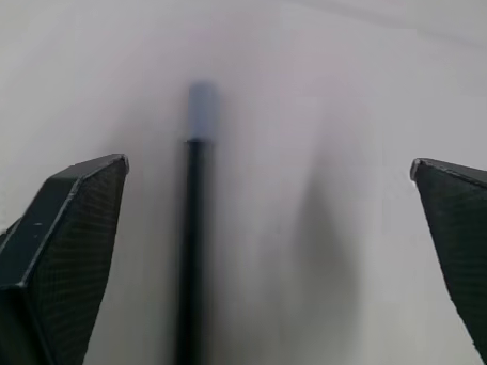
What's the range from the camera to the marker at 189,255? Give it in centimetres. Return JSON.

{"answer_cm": 12.3}

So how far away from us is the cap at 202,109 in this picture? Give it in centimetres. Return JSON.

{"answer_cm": 15.4}

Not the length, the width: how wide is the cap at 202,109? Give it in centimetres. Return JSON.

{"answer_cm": 1.1}

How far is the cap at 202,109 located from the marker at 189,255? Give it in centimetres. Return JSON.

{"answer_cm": 5.5}

